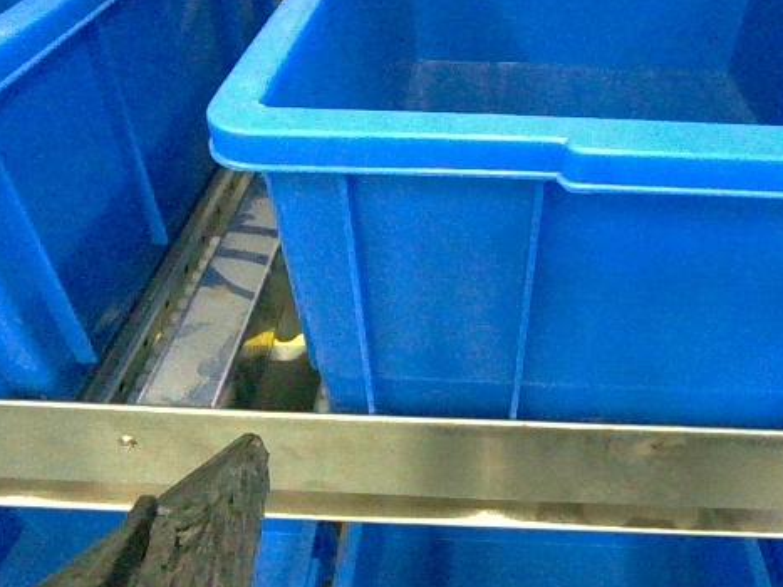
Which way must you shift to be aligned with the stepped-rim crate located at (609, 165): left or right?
right

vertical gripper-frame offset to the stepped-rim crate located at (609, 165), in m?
up 0.009

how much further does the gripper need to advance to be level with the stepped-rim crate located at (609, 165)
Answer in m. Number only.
0.115

